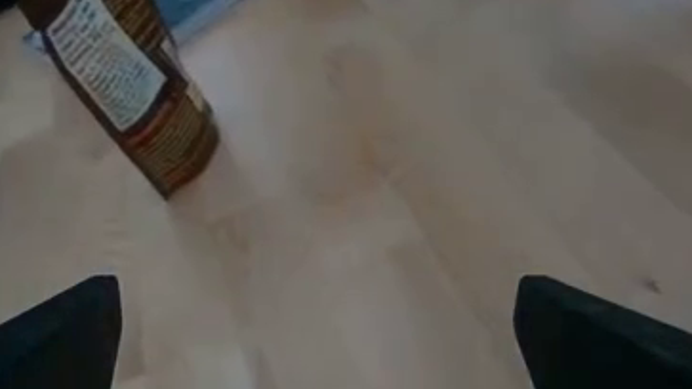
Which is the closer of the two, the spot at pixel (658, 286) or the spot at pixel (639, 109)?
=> the spot at pixel (658, 286)
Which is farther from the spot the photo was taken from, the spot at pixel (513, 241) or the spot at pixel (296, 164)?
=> the spot at pixel (296, 164)
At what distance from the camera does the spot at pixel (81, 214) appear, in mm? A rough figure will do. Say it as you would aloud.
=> three hundred twenty-six millimetres
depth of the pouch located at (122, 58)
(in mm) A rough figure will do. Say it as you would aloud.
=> two hundred seventy-eight millimetres
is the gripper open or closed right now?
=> The gripper is open, with its two jaws well apart.
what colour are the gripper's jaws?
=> The jaws are black.
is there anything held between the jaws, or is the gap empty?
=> Empty, nothing held
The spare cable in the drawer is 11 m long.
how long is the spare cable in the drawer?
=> The spare cable is 11 m long.
